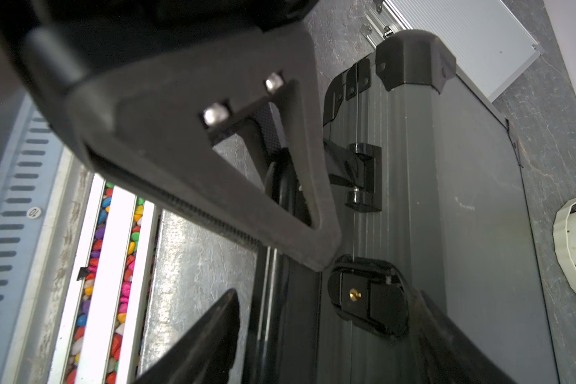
- Gripper-to-black handle at pixel x=269, y=329 alignment offset, please. Measure in inches.
- left: 0.8 in / down: 0.1 in
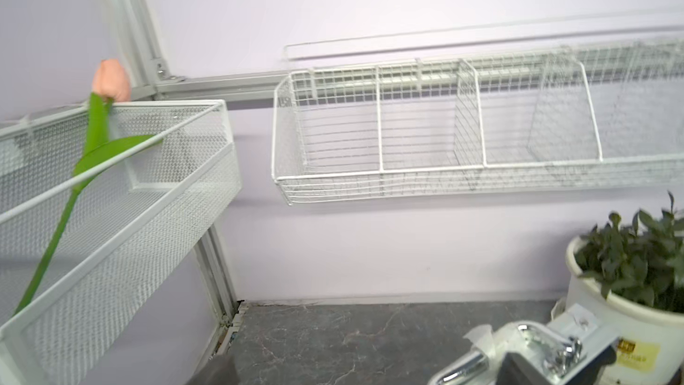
- Gripper-to-glossy chrome handle at pixel x=450, y=373 alignment offset, please. Measure in inches.
- right: 2.1 in / down: 3.4 in
